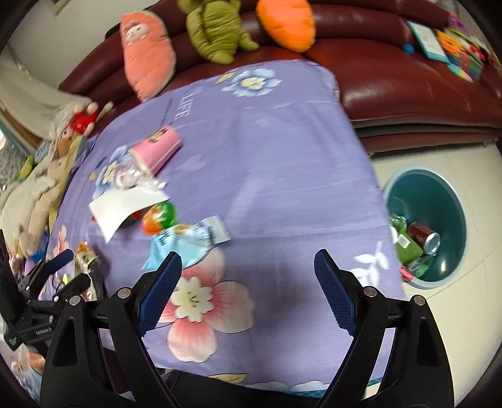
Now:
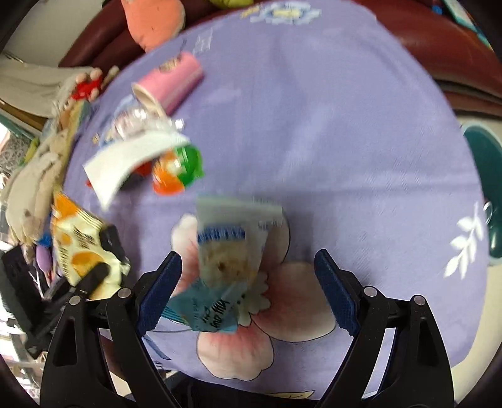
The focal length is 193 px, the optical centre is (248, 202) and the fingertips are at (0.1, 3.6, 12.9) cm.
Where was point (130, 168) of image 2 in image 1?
[127, 214]
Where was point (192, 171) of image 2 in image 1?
[169, 221]
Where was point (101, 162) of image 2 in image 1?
[104, 203]
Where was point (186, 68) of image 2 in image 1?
[168, 141]
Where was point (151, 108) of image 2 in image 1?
[142, 170]
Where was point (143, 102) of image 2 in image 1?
[137, 164]
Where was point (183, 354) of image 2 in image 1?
[156, 344]
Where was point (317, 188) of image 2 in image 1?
[246, 236]
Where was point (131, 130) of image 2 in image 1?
[127, 184]
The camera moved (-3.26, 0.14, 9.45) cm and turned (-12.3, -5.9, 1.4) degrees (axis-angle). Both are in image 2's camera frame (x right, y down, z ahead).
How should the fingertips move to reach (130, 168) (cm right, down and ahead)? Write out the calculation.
Match in image 1: (127, 214)
Lens distortion: too large to triangulate
Estimated depth ≈ 16.7 cm
Right of the camera ≈ -11.9 cm
Down from the camera ≈ -3.5 cm
From the fingertips = (right, down, depth) - fingertips = (-11.9, -3.5, 16.7) - (0.1, 3.6, 12.9) = (-12.0, -7.1, 3.8) cm
Is that point where the fingertips would close? no
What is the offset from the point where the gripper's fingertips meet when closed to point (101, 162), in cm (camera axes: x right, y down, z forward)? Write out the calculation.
Match in image 1: (104, 203)
Lens distortion: too large to triangulate
Estimated depth ≈ 20.1 cm
Right of the camera ≈ -19.7 cm
Down from the camera ≈ -5.4 cm
From the fingertips = (right, down, depth) - fingertips = (-19.7, -5.4, 20.1) - (0.1, 3.6, 12.9) = (-19.8, -9.0, 7.2) cm
Is that point where the fingertips would close? no
